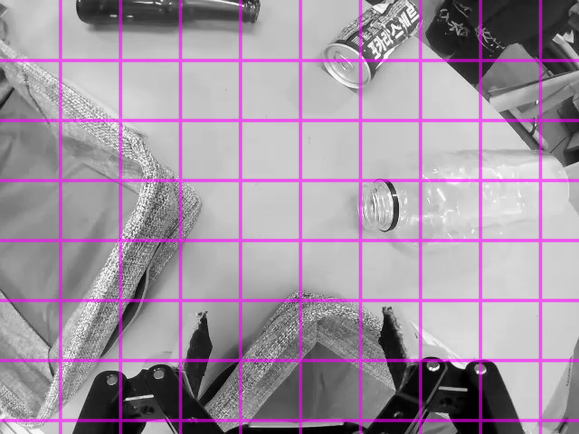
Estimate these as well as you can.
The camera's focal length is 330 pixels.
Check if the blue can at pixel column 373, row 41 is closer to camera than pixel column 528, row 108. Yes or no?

Yes

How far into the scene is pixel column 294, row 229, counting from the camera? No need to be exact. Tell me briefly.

Pixel column 294, row 229 is at a depth of 27 cm.

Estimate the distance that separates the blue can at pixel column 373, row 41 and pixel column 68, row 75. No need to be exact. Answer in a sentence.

The segment joining the blue can at pixel column 373, row 41 and pixel column 68, row 75 has a length of 31 cm.

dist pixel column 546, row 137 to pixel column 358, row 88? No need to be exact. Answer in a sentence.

From pixel column 546, row 137 to pixel column 358, row 88 it is 191 cm.

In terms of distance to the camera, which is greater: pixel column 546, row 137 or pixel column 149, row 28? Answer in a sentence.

Of pixel column 546, row 137 and pixel column 149, row 28, the one farther from the camera is pixel column 546, row 137.

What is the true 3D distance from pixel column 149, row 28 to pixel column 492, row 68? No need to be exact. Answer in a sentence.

Pixel column 149, row 28 and pixel column 492, row 68 are 181 cm apart.

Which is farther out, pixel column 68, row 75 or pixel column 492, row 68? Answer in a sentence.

From the camera's viewpoint, the farther of pixel column 68, row 75 and pixel column 492, row 68 is pixel column 492, row 68.

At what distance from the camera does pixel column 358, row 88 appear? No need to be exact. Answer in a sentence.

The estimated depth of pixel column 358, row 88 from the camera is 29 cm.

